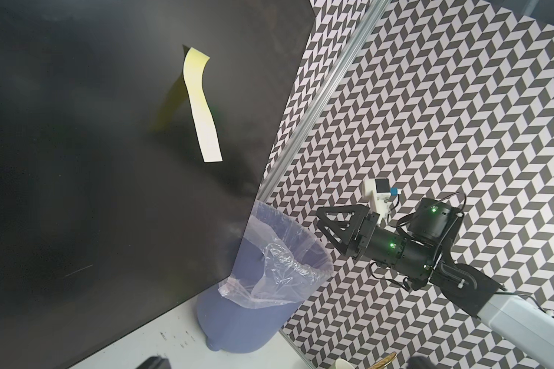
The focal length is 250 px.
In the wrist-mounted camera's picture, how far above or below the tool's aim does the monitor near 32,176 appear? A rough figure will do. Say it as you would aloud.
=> up: two inches
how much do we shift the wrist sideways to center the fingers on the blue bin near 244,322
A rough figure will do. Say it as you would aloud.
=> left: two inches
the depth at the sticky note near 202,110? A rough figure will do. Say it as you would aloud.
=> eight inches
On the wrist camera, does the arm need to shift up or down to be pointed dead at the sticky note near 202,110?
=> up
